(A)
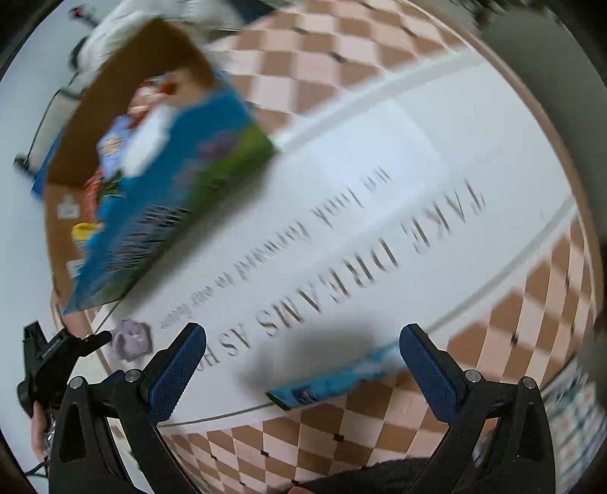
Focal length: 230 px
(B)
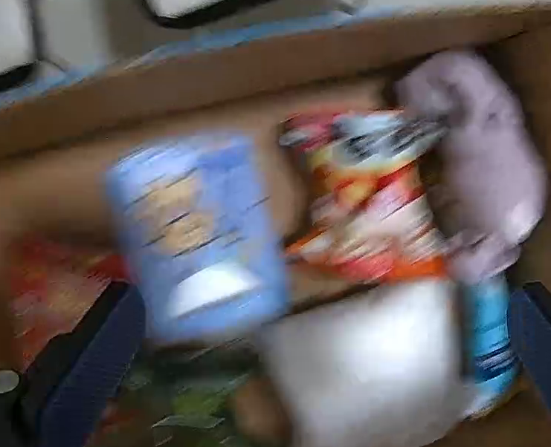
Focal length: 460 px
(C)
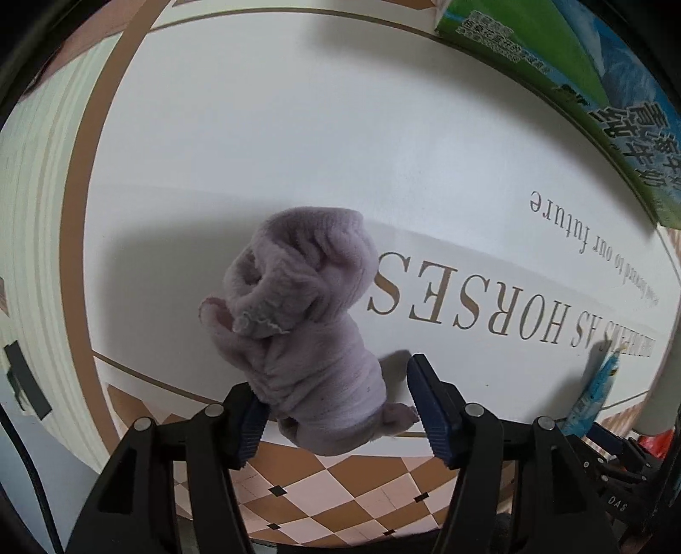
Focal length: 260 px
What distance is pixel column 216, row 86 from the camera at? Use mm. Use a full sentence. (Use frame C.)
The camera is separated from pixel column 216, row 86 by 79 mm.
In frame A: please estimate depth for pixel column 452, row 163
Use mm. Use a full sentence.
The distance from the camera to pixel column 452, row 163 is 162 mm.
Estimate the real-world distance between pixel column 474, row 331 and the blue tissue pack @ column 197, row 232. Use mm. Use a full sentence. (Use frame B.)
The Euclidean distance from pixel column 474, row 331 to the blue tissue pack @ column 197, row 232 measures 169 mm.
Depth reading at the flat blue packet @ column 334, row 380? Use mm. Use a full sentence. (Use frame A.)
Looking through the camera, the flat blue packet @ column 334, row 380 is about 197 mm away.
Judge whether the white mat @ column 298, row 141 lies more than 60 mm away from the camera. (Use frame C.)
Yes
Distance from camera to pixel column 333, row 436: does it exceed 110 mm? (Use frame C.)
No
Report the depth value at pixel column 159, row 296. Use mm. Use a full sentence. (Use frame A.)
Relative to the camera, pixel column 159, row 296 sits at a depth of 243 mm.
